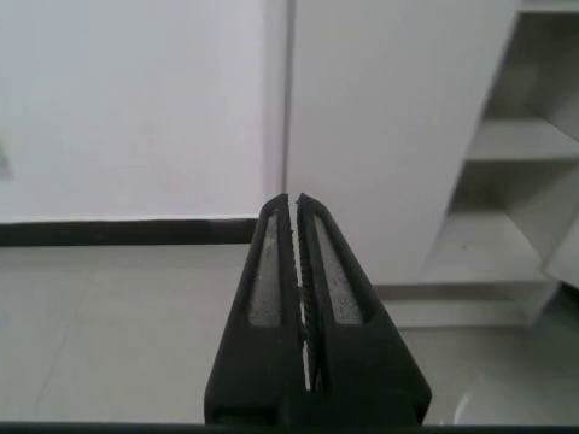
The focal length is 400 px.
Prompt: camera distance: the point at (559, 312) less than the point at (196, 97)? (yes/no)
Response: No.

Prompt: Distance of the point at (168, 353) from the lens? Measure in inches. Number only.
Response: 23.5

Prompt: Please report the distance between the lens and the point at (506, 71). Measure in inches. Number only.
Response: 25.1

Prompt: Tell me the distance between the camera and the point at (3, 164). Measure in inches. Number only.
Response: 24.8

